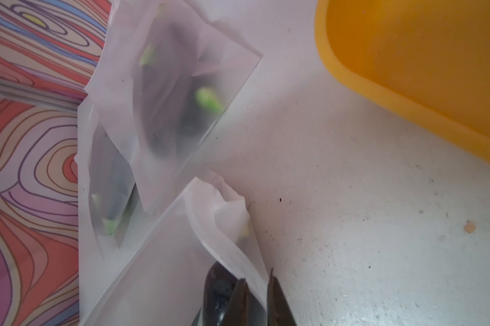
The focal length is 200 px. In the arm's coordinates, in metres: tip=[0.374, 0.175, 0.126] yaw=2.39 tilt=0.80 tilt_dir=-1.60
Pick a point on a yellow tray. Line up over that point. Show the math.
Yellow tray: at (454, 58)
Where the gripper would land: (328, 243)
Offset right in the picture ≈ 0.093 m
Offset up in the picture ≈ 0.131 m
Picture right, in the arm's axes = (cos(yaw), sin(yaw)) = (cos(2.39), sin(2.39)) = (-0.731, 0.683)
Picture up, in the arm's axes = (-sin(yaw), cos(yaw)) = (-0.683, -0.731)
Move = offset right × picture right + offset up × picture up = 0.093 × (-0.731, 0.683) + 0.131 × (-0.683, -0.731) = (-0.157, -0.032) m
New position = tip + move = (0.374, 0.175) + (-0.157, -0.032) = (0.217, 0.143) m
Distance to move = √((-0.157)² + (-0.032)²) = 0.160 m
Already lined up (within 0.02 m)? 0.160 ≥ 0.02, so no
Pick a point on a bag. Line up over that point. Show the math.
Bag: at (173, 71)
Where the gripper would land: (328, 243)
Offset right in the picture ≈ -0.179 m
Offset up in the picture ≈ 0.190 m
Picture right, in the arm's axes = (cos(yaw), sin(yaw)) = (cos(2.39), sin(2.39)) = (-0.731, 0.683)
Picture up, in the arm's axes = (-sin(yaw), cos(yaw)) = (-0.683, -0.731)
Move = offset right × picture right + offset up × picture up = -0.179 × (-0.731, 0.683) + 0.190 × (-0.683, -0.731) = (0.001, -0.261) m
New position = tip + move = (0.374, 0.175) + (0.001, -0.261) = (0.375, -0.086) m
Distance to move = √(0.001² + (-0.261)²) = 0.261 m
Already lined up (within 0.02 m)? 0.261 ≥ 0.02, so no
